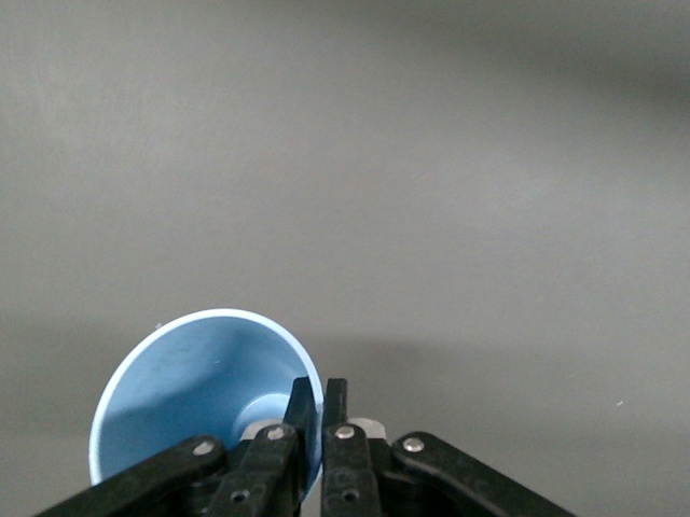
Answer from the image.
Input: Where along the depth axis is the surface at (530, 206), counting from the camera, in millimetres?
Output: 387 mm
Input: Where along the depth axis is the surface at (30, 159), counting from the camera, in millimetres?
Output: 314 mm
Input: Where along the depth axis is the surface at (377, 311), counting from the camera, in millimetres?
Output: 367 mm
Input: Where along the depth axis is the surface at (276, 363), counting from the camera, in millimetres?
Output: 191 mm
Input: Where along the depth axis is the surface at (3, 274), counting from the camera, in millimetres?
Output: 315 mm
